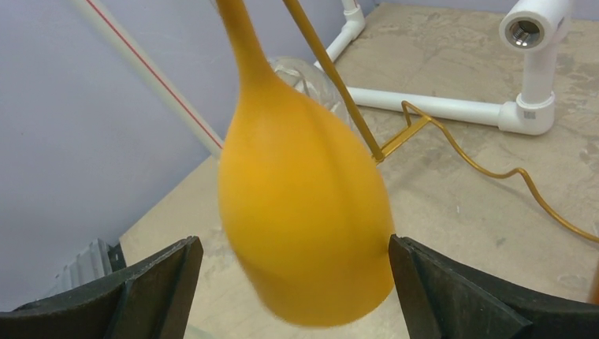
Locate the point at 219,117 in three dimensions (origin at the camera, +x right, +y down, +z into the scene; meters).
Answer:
(-0.153, -0.100, 0.657)

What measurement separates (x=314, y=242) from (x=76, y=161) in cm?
56.8

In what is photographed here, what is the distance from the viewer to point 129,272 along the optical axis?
96 millimetres

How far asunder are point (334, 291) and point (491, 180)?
0.985 feet

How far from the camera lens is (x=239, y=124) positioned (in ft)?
0.37

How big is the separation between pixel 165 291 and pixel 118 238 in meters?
0.63

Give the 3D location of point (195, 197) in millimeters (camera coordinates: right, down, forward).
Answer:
(-179, 48, 587)

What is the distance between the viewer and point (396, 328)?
319 mm

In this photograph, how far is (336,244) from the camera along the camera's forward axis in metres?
0.13

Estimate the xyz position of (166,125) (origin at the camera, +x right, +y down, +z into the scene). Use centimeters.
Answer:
(-23.8, -7.8, 61.2)

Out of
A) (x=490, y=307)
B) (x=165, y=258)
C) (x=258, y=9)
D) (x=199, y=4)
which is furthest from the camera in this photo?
(x=258, y=9)

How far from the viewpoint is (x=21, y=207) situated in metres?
0.54

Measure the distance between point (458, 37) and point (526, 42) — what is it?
300mm

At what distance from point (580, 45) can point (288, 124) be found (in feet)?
1.62

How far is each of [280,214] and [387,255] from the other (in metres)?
0.06

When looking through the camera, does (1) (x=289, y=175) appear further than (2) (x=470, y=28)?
No

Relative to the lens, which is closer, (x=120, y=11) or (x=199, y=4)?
(x=120, y=11)

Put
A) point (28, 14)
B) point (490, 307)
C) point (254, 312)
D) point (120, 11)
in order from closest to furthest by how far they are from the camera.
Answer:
point (490, 307), point (254, 312), point (28, 14), point (120, 11)

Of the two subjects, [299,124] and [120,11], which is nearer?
[299,124]

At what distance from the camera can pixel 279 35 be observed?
0.65 m

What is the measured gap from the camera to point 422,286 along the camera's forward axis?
10.9 centimetres

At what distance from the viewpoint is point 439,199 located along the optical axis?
38.1cm

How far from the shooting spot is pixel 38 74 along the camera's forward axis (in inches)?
19.04
